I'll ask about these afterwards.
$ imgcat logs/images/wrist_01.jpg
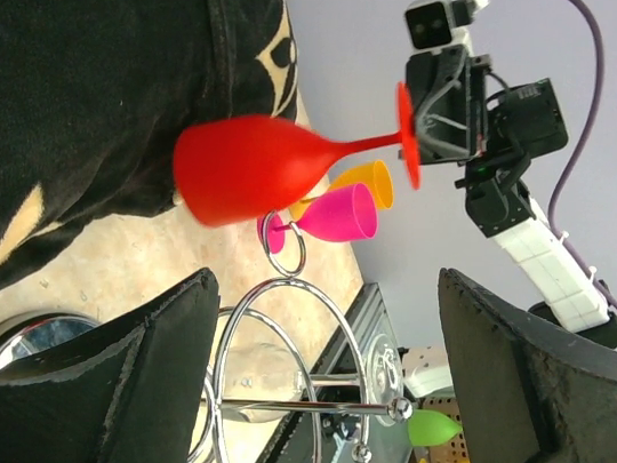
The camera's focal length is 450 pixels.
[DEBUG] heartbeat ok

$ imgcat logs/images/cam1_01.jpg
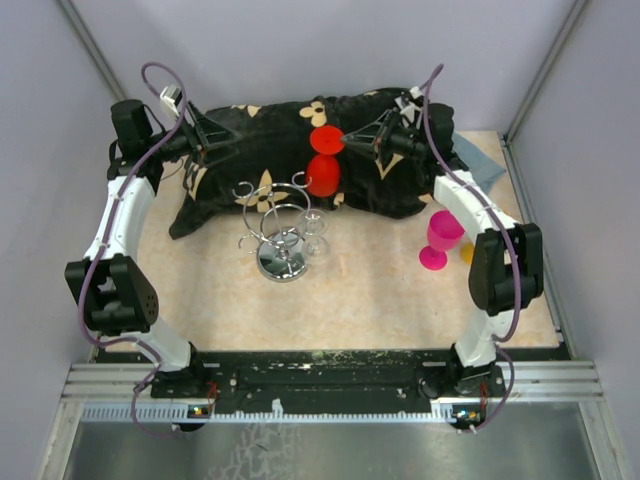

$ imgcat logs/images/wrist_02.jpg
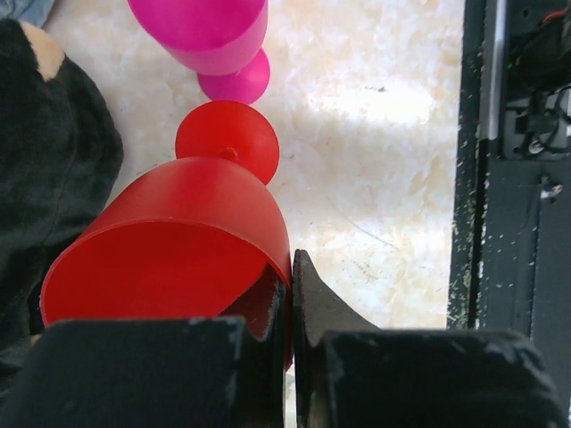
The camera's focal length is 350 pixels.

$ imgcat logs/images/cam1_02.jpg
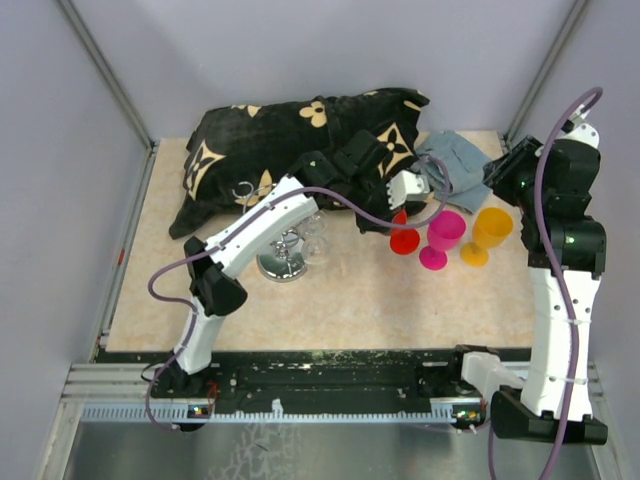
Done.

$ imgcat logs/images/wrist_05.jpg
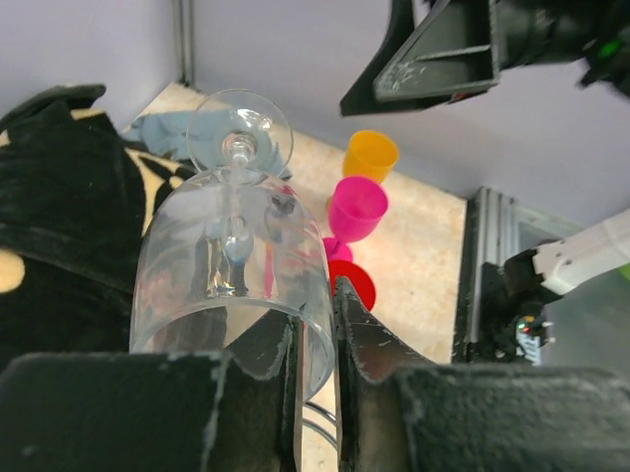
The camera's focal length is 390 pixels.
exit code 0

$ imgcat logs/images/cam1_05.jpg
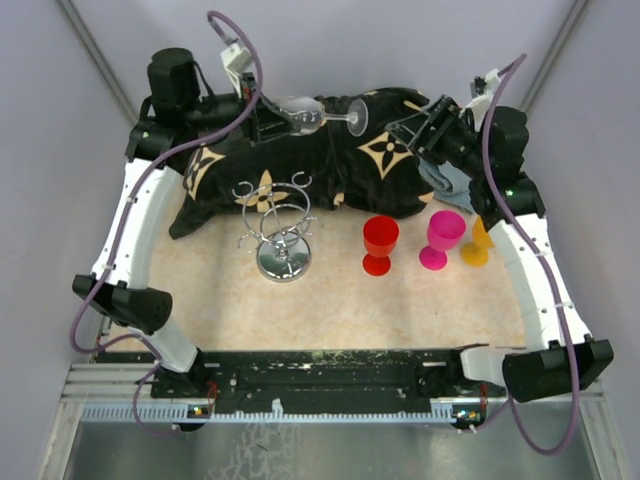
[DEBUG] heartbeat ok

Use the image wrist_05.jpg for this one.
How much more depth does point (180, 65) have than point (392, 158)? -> by 22.1 centimetres
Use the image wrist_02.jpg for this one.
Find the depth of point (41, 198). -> Approximately 27.2 centimetres.
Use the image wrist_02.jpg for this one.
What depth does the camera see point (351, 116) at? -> Looks like 36.9 centimetres.
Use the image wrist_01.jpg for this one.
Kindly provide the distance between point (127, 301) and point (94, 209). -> It comes to 13.8 centimetres.
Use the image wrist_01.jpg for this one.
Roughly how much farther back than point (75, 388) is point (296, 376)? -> Roughly 32.0 centimetres.
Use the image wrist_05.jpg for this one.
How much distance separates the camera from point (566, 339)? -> I'd estimate 70.8 centimetres.
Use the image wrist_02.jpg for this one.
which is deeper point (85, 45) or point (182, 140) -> My answer is point (85, 45).
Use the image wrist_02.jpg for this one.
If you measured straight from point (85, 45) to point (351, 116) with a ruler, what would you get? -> About 28.3 centimetres apart.
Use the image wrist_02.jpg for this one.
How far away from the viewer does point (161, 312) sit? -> I'd estimate 15.3 centimetres.
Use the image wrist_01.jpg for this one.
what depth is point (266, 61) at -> 42.4 centimetres, roughly.
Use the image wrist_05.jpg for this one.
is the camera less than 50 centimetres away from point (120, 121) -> no
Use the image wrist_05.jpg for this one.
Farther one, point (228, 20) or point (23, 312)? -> Point (228, 20) sits farther back.
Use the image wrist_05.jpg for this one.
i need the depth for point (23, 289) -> 35.0 centimetres.
